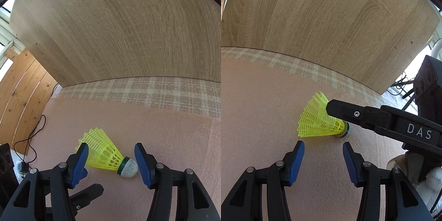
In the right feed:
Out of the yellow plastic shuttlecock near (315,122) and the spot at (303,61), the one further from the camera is the spot at (303,61).
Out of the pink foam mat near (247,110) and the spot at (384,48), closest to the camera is the pink foam mat near (247,110).
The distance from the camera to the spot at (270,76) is 0.155 m.
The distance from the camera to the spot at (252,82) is 0.132 m.
